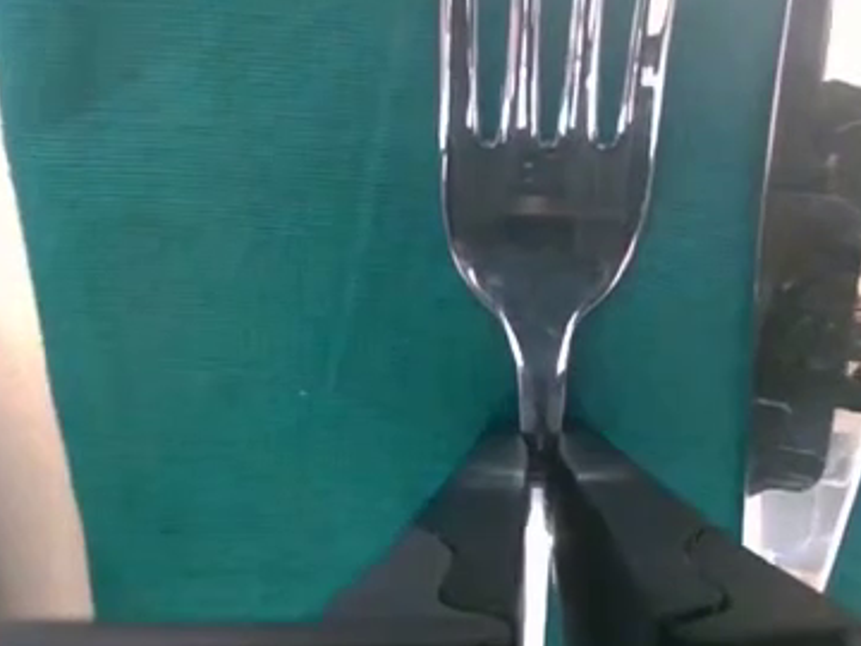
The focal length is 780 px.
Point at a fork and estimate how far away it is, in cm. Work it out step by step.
Location: (544, 194)
Endpoints: (443, 167), (651, 173)
Span in pixels = sqrt((651 - 443)^2 + (173 - 167)^2) = 208 px
Physical span ≈ 2.6 cm
Depth = focal length * physical span / span in pixels = 780 * 2.6 / 208 = 9.8 cm
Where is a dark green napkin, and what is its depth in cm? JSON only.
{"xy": [278, 357], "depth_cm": 10.5}
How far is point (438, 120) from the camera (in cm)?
9.5
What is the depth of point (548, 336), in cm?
10.3
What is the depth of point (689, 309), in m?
0.10
